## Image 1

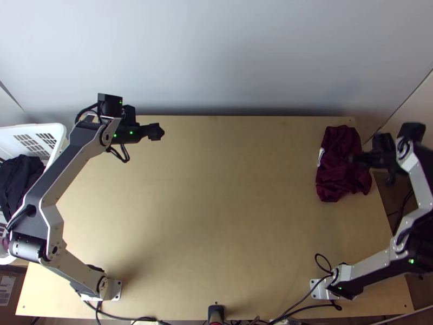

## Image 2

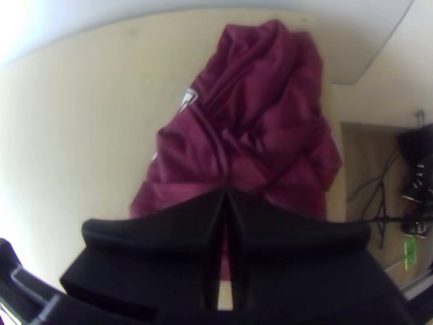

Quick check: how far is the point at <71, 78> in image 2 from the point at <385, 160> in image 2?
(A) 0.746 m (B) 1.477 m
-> (B)
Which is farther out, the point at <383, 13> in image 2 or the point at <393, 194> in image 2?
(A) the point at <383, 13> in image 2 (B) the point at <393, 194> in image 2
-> (B)
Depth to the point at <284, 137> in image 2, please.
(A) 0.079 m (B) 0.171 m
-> (B)
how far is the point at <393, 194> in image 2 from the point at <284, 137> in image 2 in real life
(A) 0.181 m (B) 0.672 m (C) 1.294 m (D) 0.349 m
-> (C)
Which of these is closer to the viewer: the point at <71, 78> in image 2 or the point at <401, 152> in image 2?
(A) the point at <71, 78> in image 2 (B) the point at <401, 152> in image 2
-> (A)
